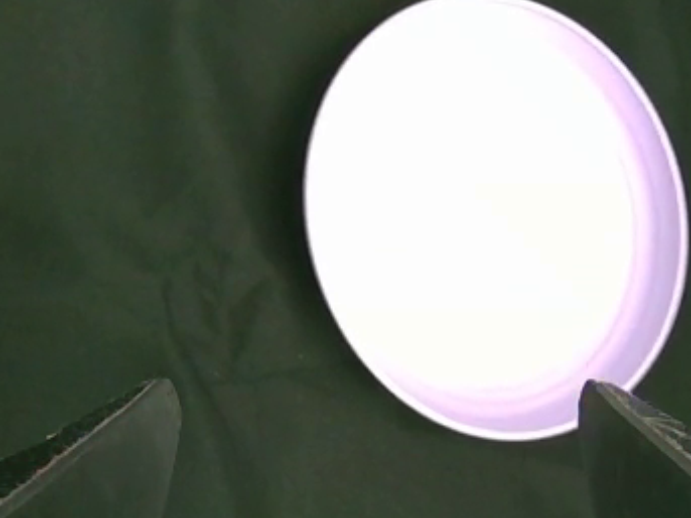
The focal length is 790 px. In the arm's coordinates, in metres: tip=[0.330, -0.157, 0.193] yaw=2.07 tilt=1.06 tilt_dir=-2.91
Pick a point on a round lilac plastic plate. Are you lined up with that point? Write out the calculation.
Round lilac plastic plate: at (492, 186)
Where the gripper would land if it went straight down: (187, 399)
Error right in the image ≈ 0.138 m
Error up in the image ≈ 0.098 m
Image right, in the arm's axes = (cos(yaw), sin(yaw)) = (cos(2.07), sin(2.07)) = (-0.479, 0.878)
Image up, in the arm's axes = (-sin(yaw), cos(yaw)) = (-0.878, -0.479)
Move = error right × image right + error up × image up = 0.138 × (-0.479, 0.878) + 0.098 × (-0.878, -0.479) = (-0.152, 0.074) m
New position = tip + move = (0.330, -0.157) + (-0.152, 0.074) = (0.178, -0.083) m
Length of the move = √((-0.152)² + 0.074²) = 0.169 m
Lined up (within 0.02 m)? 0.169 ≥ 0.02, so no
